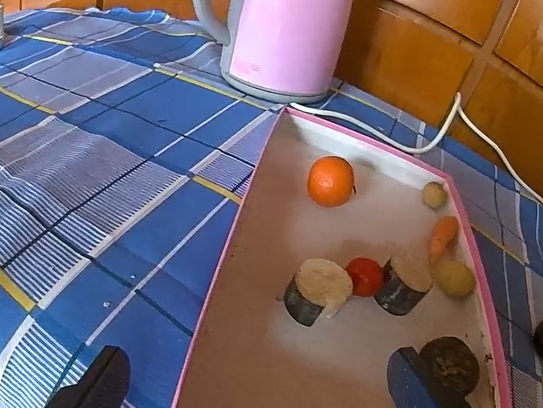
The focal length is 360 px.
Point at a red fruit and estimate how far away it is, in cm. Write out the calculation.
Position in the image: (365, 276)
Edges: (361, 257), (372, 296)
Span in pixels = sqrt((372 - 361)**2 + (296 - 257)**2) = 41 px
Physical span ~ 2.5 cm
Distance from the camera = focal length * physical span / span in pixels = 360 * 2.5 / 41 = 22.0 cm
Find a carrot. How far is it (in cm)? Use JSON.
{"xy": [444, 237], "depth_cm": 27.4}
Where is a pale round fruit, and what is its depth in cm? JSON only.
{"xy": [454, 277], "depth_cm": 24.1}
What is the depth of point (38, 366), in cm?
15.2
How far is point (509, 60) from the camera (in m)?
0.377
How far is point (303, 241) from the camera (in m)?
0.246
